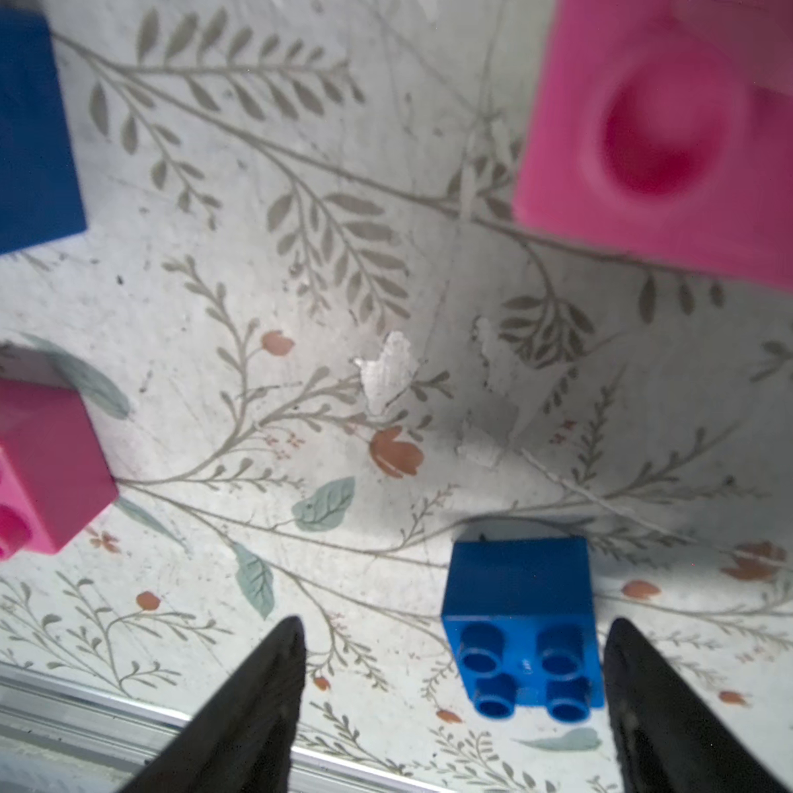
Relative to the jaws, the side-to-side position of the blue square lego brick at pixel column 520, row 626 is 12 millimetres right.
